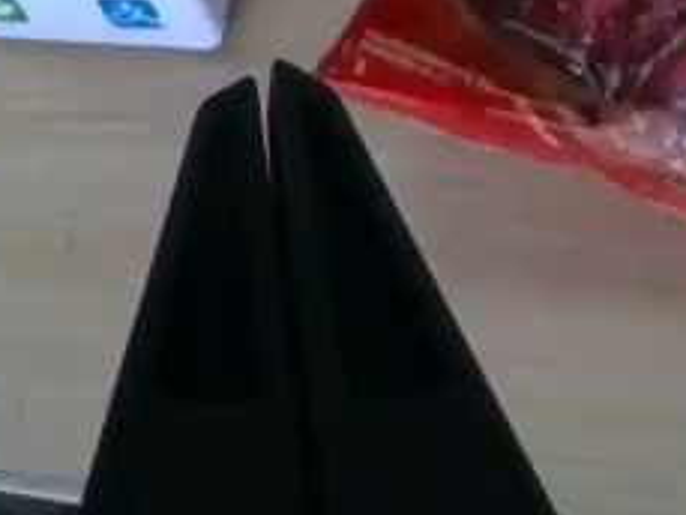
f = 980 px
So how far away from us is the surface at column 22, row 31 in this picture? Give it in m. 0.291 metres
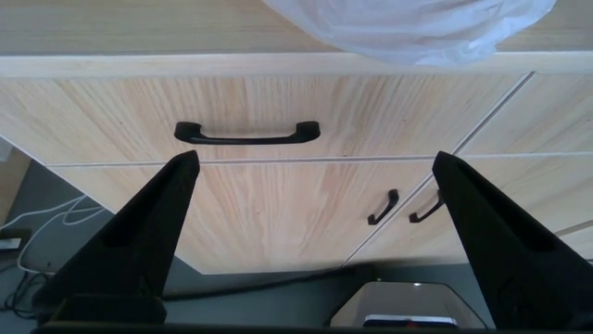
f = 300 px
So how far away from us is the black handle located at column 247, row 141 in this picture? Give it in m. 0.264 metres
